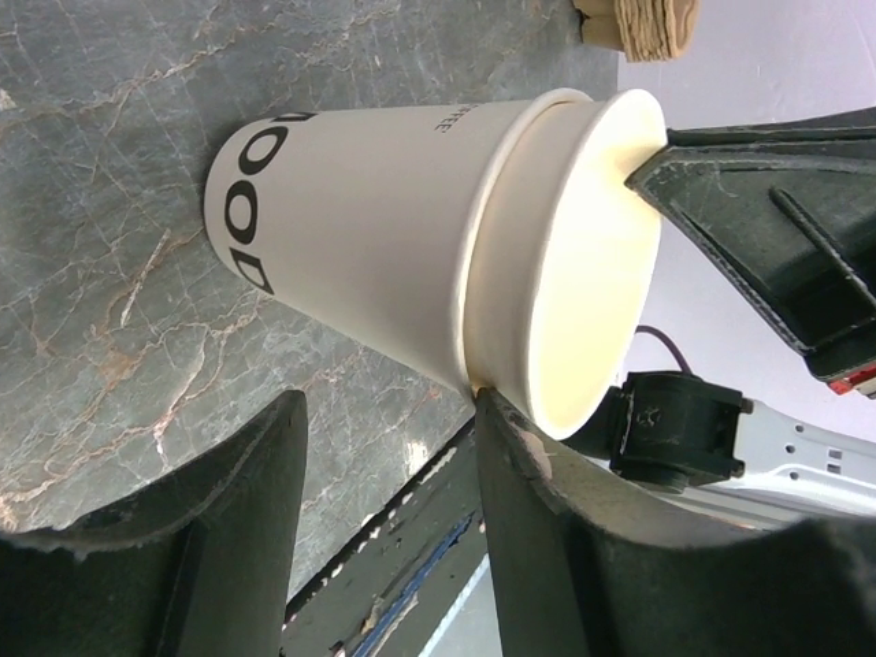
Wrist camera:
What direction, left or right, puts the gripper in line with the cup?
right
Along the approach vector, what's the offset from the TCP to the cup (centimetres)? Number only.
2.0
